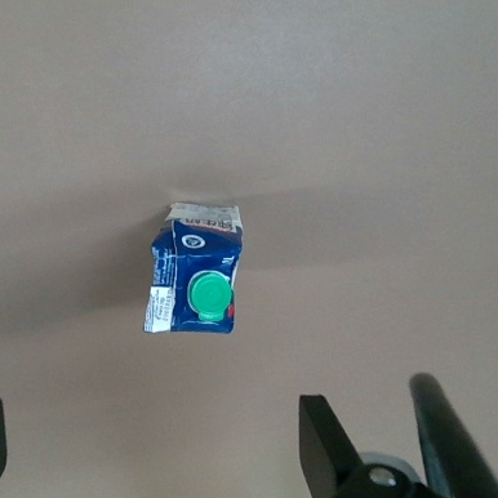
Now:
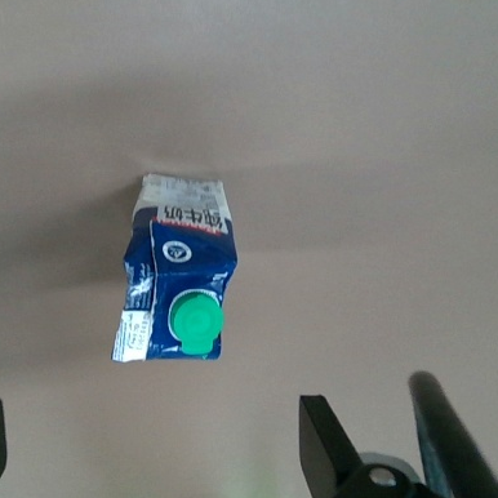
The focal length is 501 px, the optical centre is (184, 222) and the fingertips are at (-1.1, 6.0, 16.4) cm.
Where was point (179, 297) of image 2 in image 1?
[196, 276]
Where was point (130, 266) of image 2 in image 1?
[156, 249]
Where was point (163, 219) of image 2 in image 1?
[183, 222]
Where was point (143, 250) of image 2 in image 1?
[166, 240]
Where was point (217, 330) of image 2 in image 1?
[227, 302]
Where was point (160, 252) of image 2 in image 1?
[180, 241]
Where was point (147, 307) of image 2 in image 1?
[170, 284]
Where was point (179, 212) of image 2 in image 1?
[198, 220]
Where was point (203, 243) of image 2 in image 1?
[214, 236]
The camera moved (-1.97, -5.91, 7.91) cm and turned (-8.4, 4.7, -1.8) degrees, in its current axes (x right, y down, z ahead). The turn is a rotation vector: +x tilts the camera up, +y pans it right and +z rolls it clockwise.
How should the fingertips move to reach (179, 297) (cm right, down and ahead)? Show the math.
Same point in image 1: (196, 276)
Lens distortion: small
With the camera's turn undone = (196, 276) rotated by (8.4, -4.7, 1.8) degrees = (154, 202)
Shift in y = 202 - 297 = -95 px
Pixels from centre = 202 - 222 = -20 px
Depth = (focal length · move down - pixels from centre · move ahead) / shift = (501 · (-5.91) - (-20) · 7.91) / (-95) = (-2960.91 - (-158.2)) / (-95) = -2802.71 / (-95) = 29.5 cm
Right of the camera = (x - centre x) · depth / focal length = (179 - 184) · 29.5 / 501 = -0.3 cm
Down from the camera = (y - centre y) · depth / focal length = (297 - 222) · 29.5 / 501 = 4.4 cm
Offset = (right, down, depth) - fingertips = (-0.3, 4.4, 29.5) - (-1.1, 6.0, 16.4) = (0.8, -1.6, 13.1) cm
Between the fingers? no
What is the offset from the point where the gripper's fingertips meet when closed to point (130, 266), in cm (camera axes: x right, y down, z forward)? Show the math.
Same point in image 1: (156, 249)
Lens distortion: small
With the camera's turn undone = (156, 249) rotated by (8.4, -4.7, 1.8) degrees = (115, 174)
Shift in y = 174 - 266 = -92 px
Pixels from centre = 174 - 222 = -48 px
Depth = (focal length · move down - pixels from centre · move ahead) / shift = (501 · (-5.91) - (-48) · 7.91) / (-92) = (-2960.91 - (-379.68)) / (-92) = -2581.23 / (-92) = 28.1 cm
Right of the camera = (x - centre x) · depth / focal length = (130 - 184) · 28.1 / 501 = -3.0 cm
Down from the camera = (y - centre y) · depth / focal length = (266 - 222) · 28.1 / 501 = 2.5 cm
Offset = (right, down, depth) - fingertips = (-3.0, 2.5, 28.1) - (-1.1, 6.0, 16.4) = (-1.9, -3.5, 11.7) cm
Between the fingers? no
